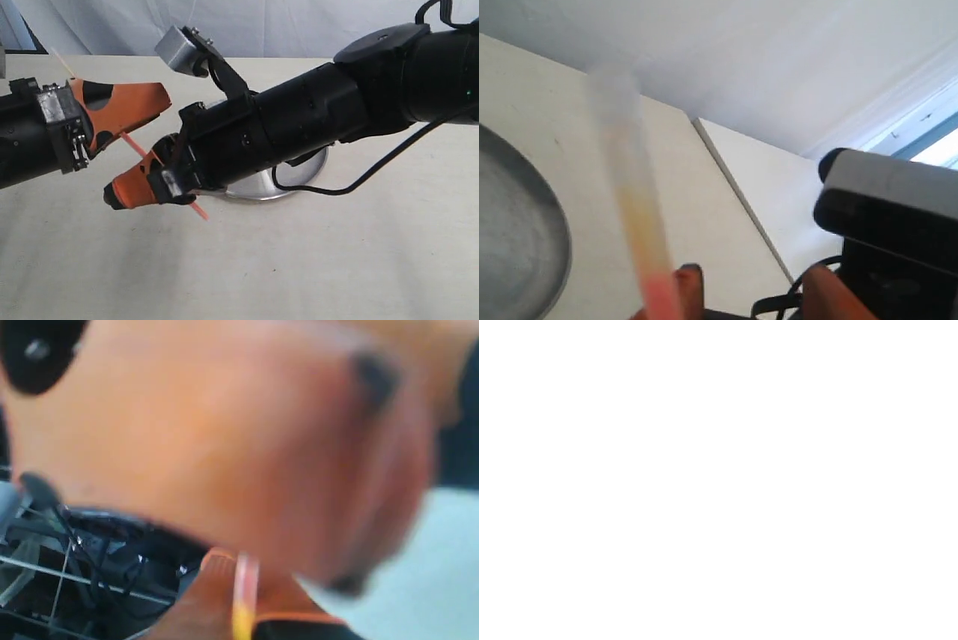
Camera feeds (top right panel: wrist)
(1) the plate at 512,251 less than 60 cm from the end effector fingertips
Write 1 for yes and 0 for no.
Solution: 1
